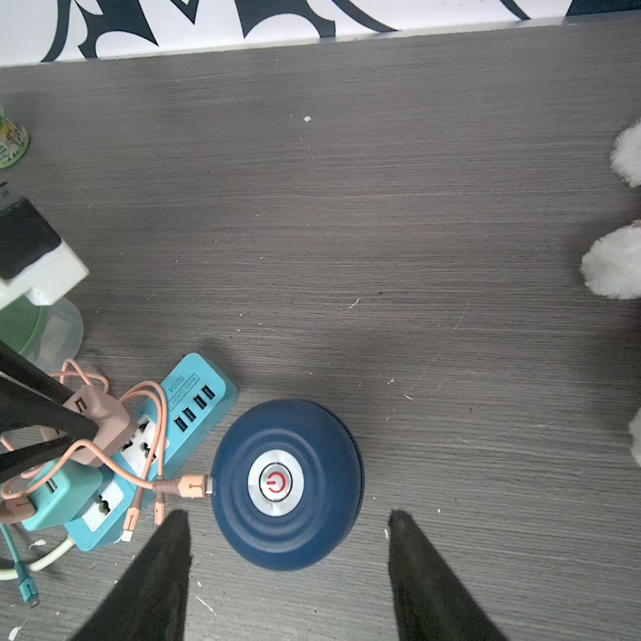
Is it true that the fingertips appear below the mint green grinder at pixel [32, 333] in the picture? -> yes
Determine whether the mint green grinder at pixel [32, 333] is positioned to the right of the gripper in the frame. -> no
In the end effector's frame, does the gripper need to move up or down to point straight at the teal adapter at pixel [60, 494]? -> down
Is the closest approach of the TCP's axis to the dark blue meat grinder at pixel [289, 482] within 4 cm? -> no
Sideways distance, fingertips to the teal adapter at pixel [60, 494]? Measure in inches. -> 6.3 in left
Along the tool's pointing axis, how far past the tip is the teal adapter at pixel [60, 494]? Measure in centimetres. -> roughly 9.9 cm
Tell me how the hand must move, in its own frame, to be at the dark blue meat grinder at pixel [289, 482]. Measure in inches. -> 0.4 in left, 2.3 in down, 2.6 in forward
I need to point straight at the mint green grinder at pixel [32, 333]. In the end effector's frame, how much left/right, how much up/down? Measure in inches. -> 8.8 in left, 1.9 in down
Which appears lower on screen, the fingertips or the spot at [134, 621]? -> the spot at [134, 621]
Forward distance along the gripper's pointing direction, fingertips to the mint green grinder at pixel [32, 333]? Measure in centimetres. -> roughly 19.3 cm
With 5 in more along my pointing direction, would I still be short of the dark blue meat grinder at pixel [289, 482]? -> no
